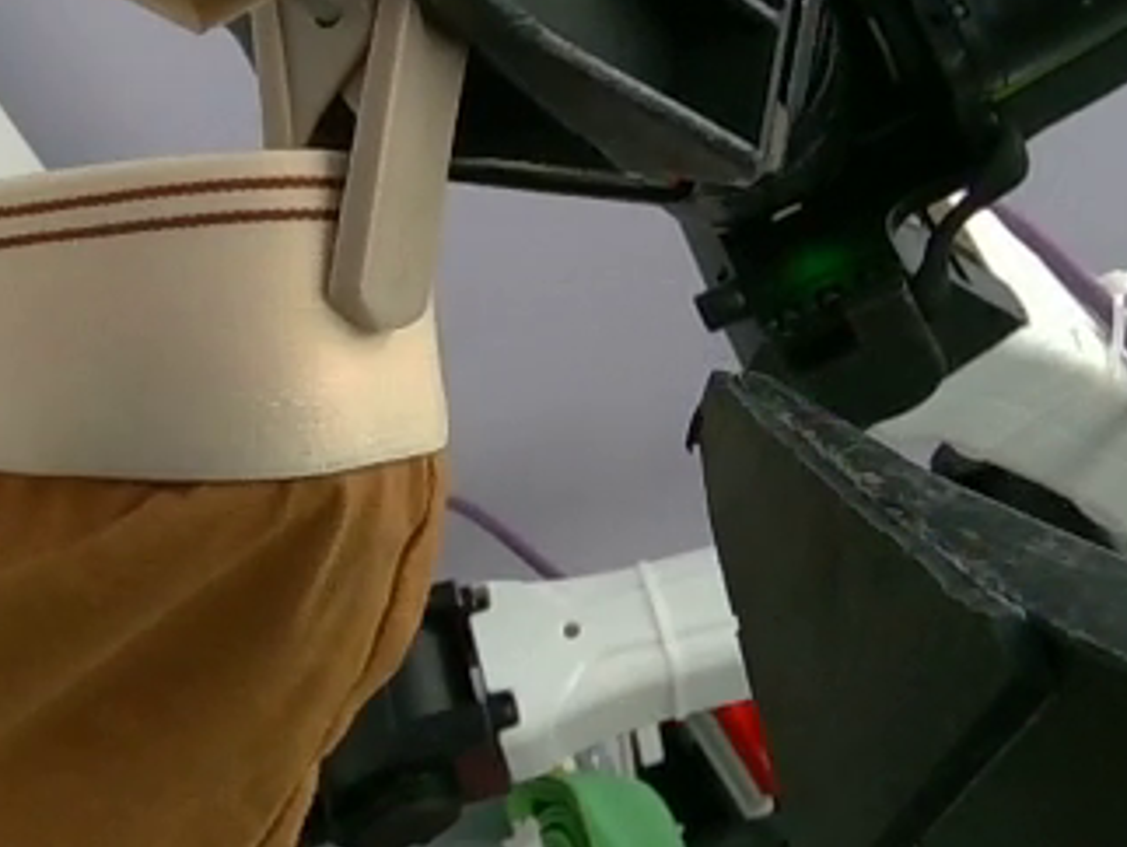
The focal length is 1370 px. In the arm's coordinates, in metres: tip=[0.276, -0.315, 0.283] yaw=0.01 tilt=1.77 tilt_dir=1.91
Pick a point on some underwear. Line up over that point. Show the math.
Underwear: at (194, 523)
Going straight down, the gripper lands at: (245, 434)
Error right in the picture ≈ 0.007 m (measured in the arm's xy plane; from this camera angle, the point appears left of the landing spot)
Error up in the picture ≈ 0.000 m
Picture right, in the arm's axes = (cos(yaw), sin(yaw)) = (cos(0.01), sin(0.01)) = (1.000, 0.010)
Picture up, in the arm's axes = (-sin(yaw), cos(yaw)) = (-0.010, 1.000)
Move = error right × picture right + error up × picture up = 0.007 × (1.000, 0.010) + 0.000 × (-0.010, 1.000) = (0.007, 0.000) m
Target = tip + move = (0.276, -0.315) + (0.007, 0.000) = (0.283, -0.315) m
Distance to move = √(0.007² + 0.000²) = 0.007 m
Lined up before moving (within 0.02 m)? 0.007 < 0.02, so yes
